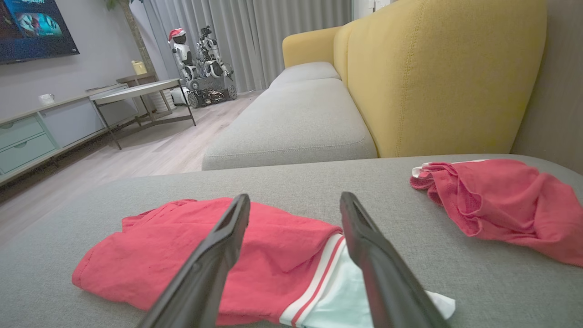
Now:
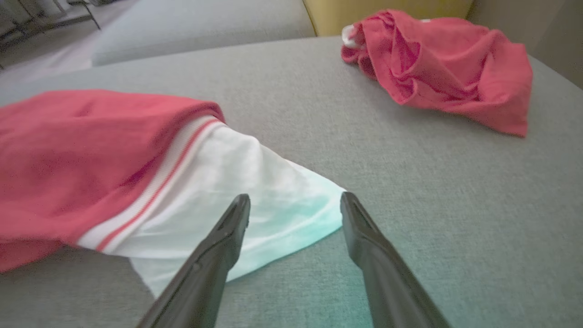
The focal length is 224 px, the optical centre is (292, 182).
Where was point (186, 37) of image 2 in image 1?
[276, 149]
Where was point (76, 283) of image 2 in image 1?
out of view
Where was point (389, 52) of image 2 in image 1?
[455, 194]
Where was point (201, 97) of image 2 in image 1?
[305, 211]
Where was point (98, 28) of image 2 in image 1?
[194, 125]
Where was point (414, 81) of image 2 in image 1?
[479, 219]
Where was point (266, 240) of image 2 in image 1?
out of view
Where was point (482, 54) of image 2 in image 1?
[534, 196]
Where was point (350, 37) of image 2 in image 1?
[420, 176]
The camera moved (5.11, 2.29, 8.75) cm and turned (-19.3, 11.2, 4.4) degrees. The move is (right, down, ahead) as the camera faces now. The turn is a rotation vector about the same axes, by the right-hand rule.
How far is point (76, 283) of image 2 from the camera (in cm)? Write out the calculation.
Match in image 1: out of view, so can't triangulate
Depth ≈ 14.1 cm
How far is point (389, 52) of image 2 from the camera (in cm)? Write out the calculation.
Match in image 1: (455, 194)
Lens distortion: small
With the camera's turn undone = (455, 194) rotated by (19.3, -11.2, -4.4) degrees = (399, 109)
Shift in y = 109 - 52 = 57 px
Pixels from centre = 109 - 182 = -73 px
Depth = (focal length * move down - pixels from centre * move ahead) / shift = (224 * 2.29 - (-73) * 8.75) / 57 = (512.96 - (-638.75)) / 57 = 1151.71 / 57 = 20.2 cm
